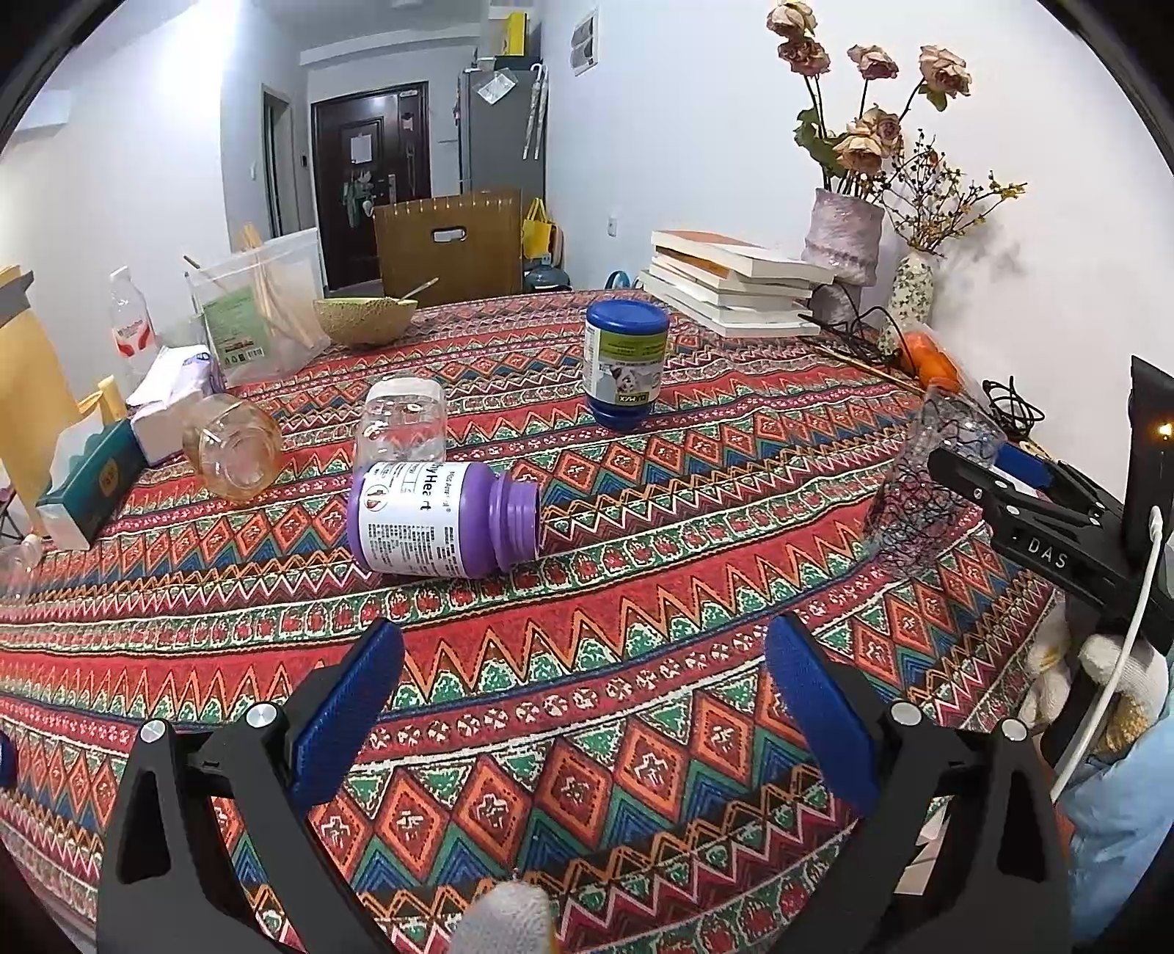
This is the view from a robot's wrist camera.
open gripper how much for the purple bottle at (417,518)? 0.06m
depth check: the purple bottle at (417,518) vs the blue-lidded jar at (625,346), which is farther the blue-lidded jar
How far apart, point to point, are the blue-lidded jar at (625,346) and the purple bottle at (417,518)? 0.19m
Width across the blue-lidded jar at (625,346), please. 0.06m
